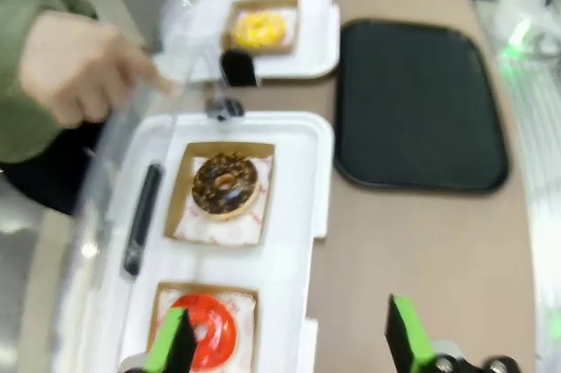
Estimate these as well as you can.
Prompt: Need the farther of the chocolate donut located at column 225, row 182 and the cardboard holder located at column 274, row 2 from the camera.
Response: the cardboard holder

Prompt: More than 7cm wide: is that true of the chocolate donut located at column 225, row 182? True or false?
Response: true

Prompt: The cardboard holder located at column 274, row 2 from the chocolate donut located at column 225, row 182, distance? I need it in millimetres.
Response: It's about 406mm.

